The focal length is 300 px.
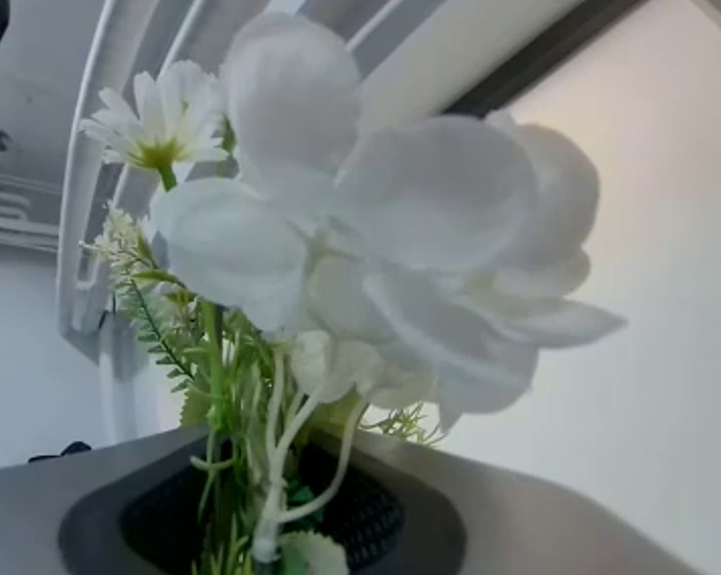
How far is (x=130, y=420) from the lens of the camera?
5.491 ft

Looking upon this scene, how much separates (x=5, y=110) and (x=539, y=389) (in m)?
2.851

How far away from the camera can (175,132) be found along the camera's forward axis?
0.281 ft

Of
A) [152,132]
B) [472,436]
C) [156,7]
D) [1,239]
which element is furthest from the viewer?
[1,239]

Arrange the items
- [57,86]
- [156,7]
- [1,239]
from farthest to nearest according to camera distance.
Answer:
[1,239] > [57,86] > [156,7]

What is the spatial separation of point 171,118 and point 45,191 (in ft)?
9.679

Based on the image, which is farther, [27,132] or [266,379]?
[27,132]

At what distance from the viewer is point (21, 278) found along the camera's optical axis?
1449mm

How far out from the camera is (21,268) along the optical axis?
1.466 meters

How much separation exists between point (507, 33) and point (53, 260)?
10.154ft

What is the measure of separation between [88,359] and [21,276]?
908 mm

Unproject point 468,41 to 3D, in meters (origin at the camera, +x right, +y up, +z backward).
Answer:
(0.269, 0.522, -0.566)

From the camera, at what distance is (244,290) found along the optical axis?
78 millimetres

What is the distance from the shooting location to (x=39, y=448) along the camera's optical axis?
3.923ft

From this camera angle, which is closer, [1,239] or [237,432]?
[237,432]

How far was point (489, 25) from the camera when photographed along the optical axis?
53.7 cm

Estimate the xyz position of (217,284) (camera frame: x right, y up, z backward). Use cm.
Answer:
(-3.8, 0.0, -7.6)

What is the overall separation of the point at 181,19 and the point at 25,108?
173.4cm

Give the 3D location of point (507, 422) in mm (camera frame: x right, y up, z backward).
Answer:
(366, -323, -725)

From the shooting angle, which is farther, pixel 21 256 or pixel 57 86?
pixel 21 256

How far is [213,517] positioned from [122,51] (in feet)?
2.939

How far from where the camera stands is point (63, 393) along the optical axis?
1460mm

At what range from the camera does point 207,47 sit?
1.746 ft
